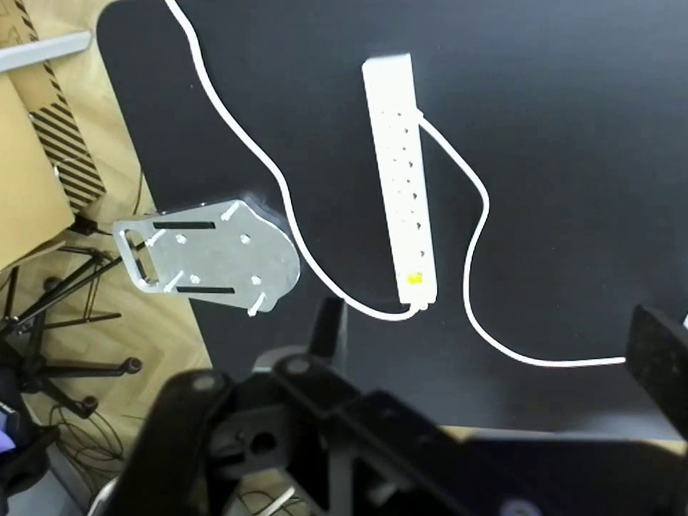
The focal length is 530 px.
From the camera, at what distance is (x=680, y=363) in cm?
12.5

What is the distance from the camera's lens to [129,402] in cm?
226.6

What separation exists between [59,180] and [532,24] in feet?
4.888

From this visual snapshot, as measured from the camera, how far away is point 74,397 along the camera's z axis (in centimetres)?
233.7

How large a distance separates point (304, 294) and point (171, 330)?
1.315 m

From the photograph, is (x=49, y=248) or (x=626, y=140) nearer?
(x=626, y=140)

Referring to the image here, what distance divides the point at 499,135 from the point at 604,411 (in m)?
0.485

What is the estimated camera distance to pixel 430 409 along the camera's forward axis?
87.9cm

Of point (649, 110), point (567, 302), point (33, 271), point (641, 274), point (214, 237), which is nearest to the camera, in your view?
point (649, 110)

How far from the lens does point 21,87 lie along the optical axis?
1.501 meters

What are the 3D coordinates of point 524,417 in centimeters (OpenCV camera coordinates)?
(29.6, 26.3, 84.1)

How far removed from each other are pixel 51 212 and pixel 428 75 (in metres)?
1.344

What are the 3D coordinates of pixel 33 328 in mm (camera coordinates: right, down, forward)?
(-1111, 255, 2001)

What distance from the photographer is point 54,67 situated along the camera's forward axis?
60.38 inches

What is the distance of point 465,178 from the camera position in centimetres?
65.2

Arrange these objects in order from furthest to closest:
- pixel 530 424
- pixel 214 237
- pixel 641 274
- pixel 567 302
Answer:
pixel 530 424 > pixel 214 237 > pixel 567 302 > pixel 641 274

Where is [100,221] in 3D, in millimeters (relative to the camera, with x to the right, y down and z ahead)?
(-781, -119, 1779)

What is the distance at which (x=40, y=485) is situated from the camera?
233.2 centimetres

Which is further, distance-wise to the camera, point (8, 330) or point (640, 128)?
point (8, 330)

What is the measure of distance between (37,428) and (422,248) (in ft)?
5.765

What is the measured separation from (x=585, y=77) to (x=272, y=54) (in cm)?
35.8

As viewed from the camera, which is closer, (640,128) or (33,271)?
(640,128)

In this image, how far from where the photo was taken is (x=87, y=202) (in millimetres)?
1726
